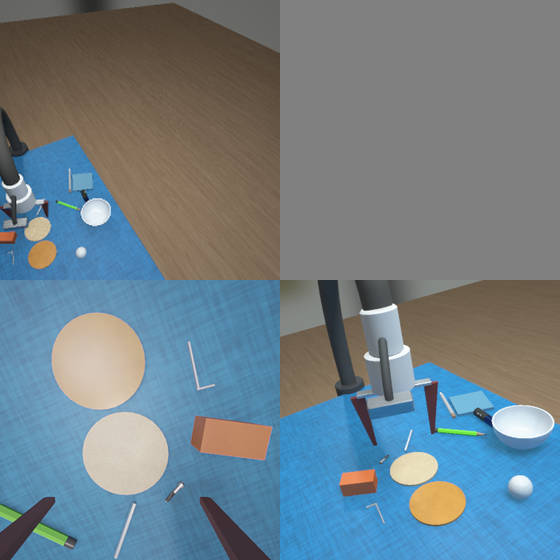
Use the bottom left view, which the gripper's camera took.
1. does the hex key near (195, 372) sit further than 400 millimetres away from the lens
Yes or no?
no
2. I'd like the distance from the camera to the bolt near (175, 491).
180 millimetres
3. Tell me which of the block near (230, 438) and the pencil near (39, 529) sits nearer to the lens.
the block
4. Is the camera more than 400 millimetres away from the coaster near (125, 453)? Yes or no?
no
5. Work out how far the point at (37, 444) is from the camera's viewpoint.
180 millimetres
